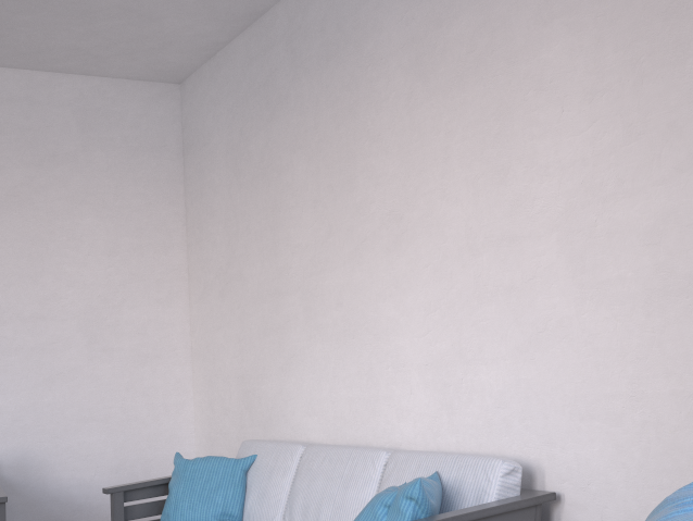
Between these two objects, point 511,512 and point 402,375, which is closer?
point 511,512

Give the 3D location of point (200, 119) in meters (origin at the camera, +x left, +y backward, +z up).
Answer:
(0.87, -5.67, 0.84)

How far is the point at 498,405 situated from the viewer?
330 centimetres

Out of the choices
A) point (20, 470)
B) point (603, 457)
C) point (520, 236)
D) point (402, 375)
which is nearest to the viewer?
point (603, 457)

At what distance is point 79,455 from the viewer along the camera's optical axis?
5370 mm

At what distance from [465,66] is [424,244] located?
680 mm

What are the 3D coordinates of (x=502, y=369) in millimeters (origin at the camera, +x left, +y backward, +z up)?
(-526, -3282, -367)

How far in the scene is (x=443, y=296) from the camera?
11.7 ft

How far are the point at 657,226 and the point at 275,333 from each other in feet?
8.04

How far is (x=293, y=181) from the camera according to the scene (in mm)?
4622

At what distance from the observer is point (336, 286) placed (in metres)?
4.26

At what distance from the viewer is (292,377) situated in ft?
15.2

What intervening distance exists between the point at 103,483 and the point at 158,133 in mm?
2096

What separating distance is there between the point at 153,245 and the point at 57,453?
132cm

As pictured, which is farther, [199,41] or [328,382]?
[199,41]

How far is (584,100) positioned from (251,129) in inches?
95.9

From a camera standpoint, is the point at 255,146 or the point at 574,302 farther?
the point at 255,146

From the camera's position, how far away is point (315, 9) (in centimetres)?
444

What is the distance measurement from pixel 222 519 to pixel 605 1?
2.72 metres

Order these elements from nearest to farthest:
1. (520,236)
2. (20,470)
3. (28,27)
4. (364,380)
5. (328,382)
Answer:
(520,236)
(364,380)
(328,382)
(28,27)
(20,470)

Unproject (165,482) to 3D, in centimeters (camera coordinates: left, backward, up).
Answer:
(85, -451, -104)

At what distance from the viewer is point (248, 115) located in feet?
16.7

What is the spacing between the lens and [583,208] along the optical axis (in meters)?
2.95
